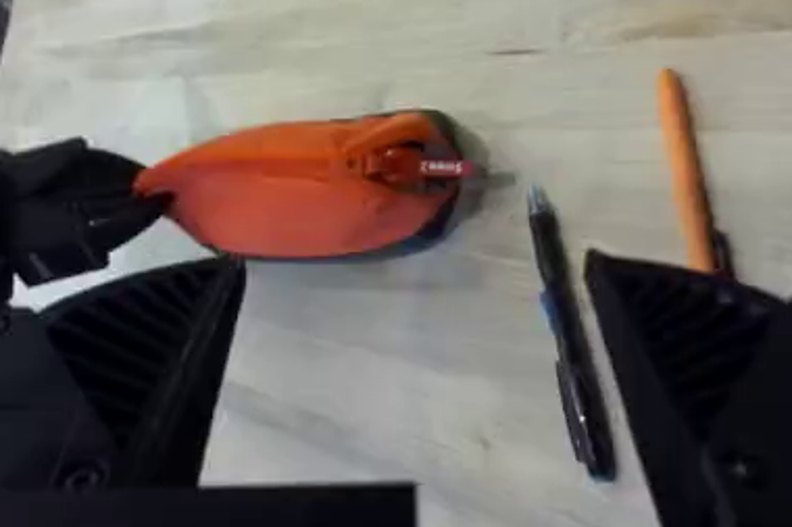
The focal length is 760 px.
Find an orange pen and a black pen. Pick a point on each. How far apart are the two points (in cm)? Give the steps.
Orange pen: pixel (684, 169), depth ≈ 34.0 cm
Black pen: pixel (567, 336), depth ≈ 36.3 cm
Difference in the image plane ≈ 9.2 cm
Depth difference = 36.3 - 34.0 = 2.3 cm
Total distance = sqrt(difference in the image plane^2 + depth difference^2) = sqrt(9.2^2 + 2.3^2) = 9.5 cm
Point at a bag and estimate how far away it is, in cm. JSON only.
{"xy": [292, 190], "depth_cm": 41.9}
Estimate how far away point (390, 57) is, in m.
0.492
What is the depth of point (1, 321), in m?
0.140
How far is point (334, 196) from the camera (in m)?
0.404
